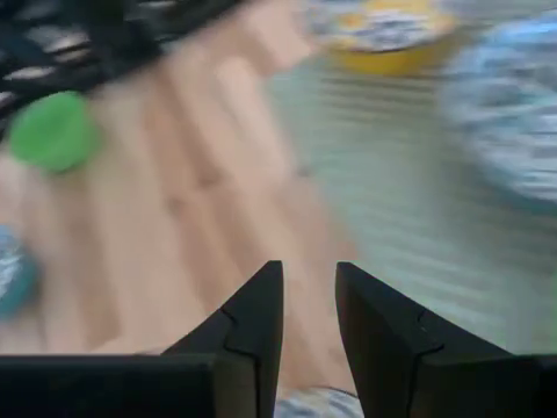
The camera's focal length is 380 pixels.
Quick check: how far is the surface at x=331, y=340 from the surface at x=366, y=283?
Somewhere around 267mm.
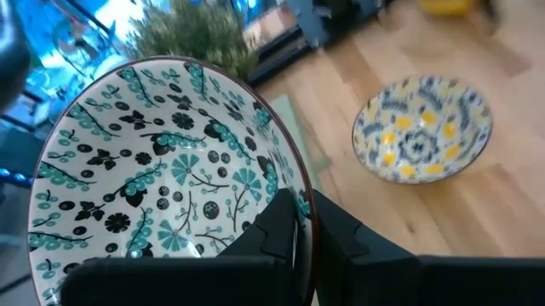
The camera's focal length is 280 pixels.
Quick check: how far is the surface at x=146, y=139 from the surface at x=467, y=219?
Somewhere around 285mm.
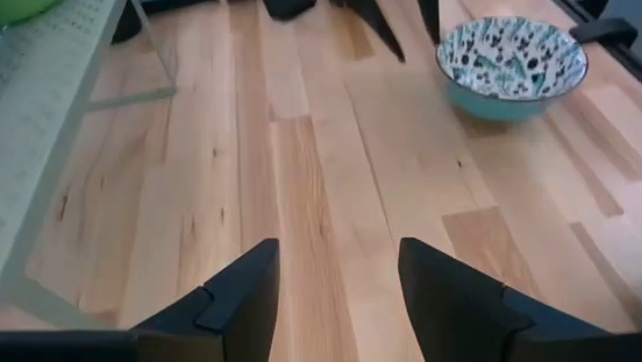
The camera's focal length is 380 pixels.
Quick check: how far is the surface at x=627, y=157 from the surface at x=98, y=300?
Somewhere around 451mm.
